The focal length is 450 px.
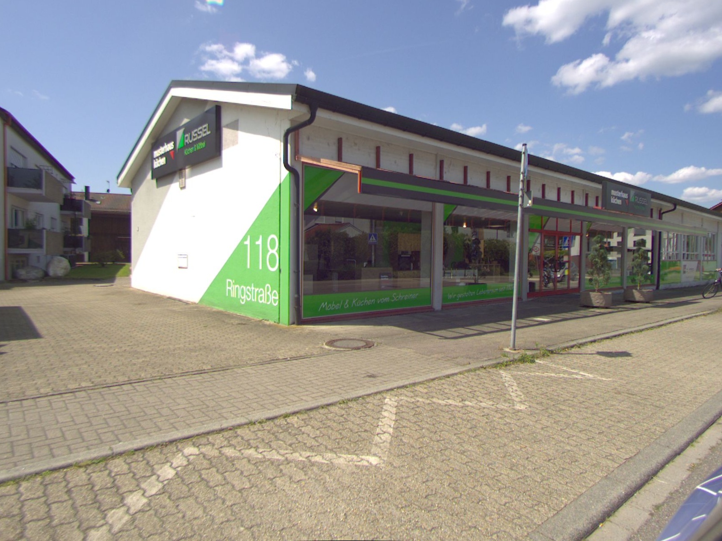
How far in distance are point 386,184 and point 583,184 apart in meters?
12.5

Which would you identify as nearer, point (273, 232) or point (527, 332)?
point (527, 332)

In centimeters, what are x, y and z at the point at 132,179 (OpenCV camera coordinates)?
(-897, -345, 1739)

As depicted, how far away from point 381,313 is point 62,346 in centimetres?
638

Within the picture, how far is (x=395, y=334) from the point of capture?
7739 mm

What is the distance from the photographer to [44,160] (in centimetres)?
2899

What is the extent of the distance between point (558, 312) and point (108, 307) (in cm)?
1148

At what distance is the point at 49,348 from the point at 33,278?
19.8 meters

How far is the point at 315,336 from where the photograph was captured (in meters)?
7.64

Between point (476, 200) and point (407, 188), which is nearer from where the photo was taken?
point (407, 188)

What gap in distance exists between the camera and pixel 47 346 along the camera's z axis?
248 inches

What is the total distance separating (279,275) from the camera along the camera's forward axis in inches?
359

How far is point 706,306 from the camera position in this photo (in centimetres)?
1403

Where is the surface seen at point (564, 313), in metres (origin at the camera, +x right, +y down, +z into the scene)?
(5.14, 1.03, 11.44)

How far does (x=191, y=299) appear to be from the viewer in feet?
42.0

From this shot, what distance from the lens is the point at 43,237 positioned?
21065 millimetres

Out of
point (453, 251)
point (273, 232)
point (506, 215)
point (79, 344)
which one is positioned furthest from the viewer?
point (453, 251)

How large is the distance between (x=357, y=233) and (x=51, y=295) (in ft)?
35.3

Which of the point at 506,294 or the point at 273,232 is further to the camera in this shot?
the point at 506,294

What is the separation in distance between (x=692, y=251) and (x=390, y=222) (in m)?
24.2

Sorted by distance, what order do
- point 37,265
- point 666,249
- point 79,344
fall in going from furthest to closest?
point 37,265
point 666,249
point 79,344

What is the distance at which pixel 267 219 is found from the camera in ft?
30.9

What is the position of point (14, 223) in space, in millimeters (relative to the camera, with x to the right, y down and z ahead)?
(-18295, -2397, 23252)
